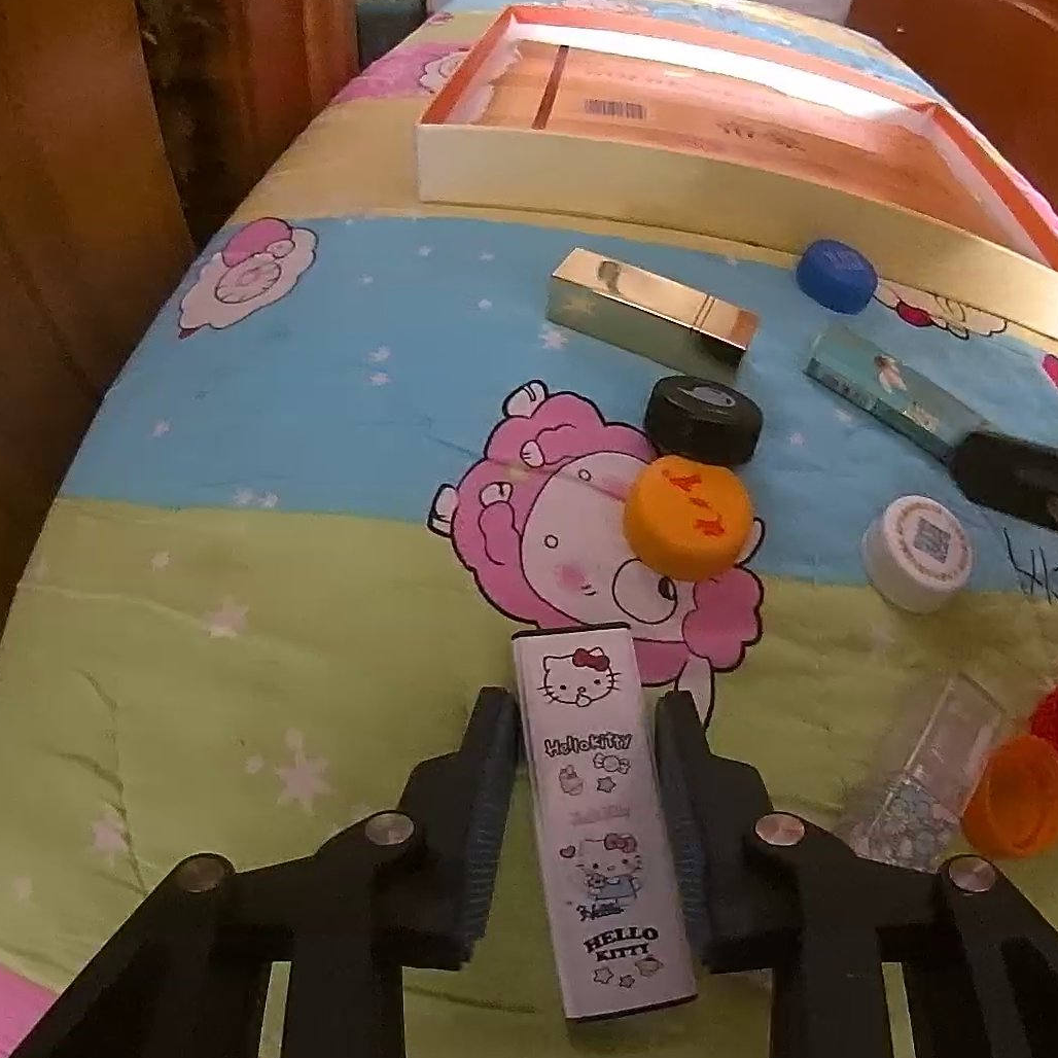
the orange cap seen at <691, 519> - width: 2.9 cm.
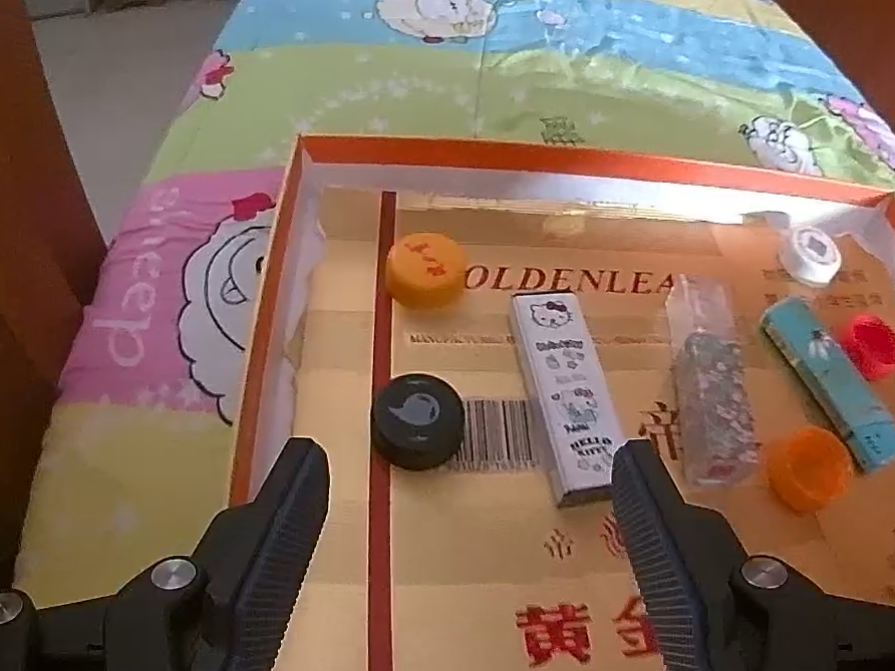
the black cap seen at <415, 416> - width: 2.8 cm.
